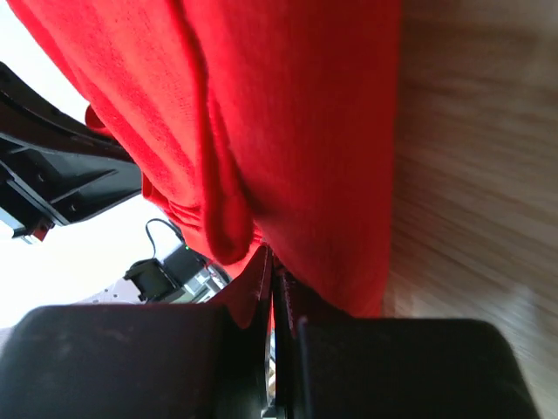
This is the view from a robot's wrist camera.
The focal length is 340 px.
Out of the surface at x=40, y=285 and the surface at x=125, y=187, which is closer in?
A. the surface at x=40, y=285
B. the surface at x=125, y=187
Answer: B
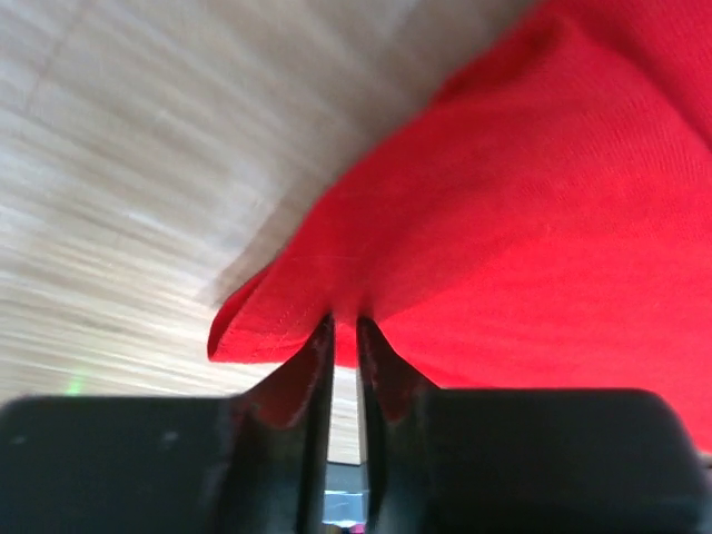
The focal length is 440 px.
Out of the surface at x=121, y=227 and the surface at x=691, y=62, which is closer in?
A. the surface at x=121, y=227
B. the surface at x=691, y=62
Answer: B
